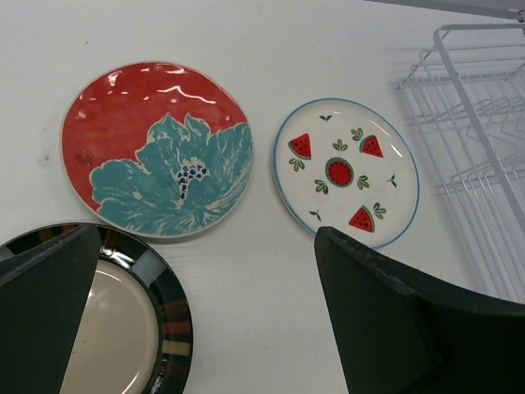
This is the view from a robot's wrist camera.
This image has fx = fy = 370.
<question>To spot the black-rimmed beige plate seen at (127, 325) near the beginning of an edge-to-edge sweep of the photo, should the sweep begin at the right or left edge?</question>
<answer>left</answer>
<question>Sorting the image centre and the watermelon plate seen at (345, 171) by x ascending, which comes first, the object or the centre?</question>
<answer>the centre</answer>
